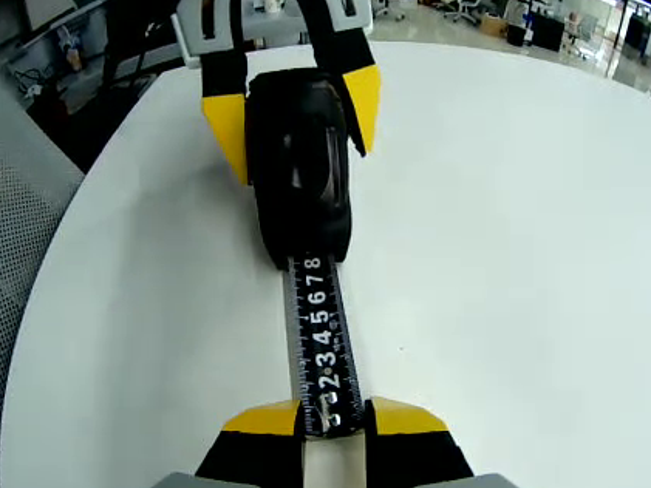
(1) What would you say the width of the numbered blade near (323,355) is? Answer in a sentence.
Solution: The estimated width of the numbered blade near (323,355) is 0.023 meters.
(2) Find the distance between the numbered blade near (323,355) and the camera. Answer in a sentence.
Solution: In this image, the depth of the numbered blade near (323,355) is roughly 0.129 meters.
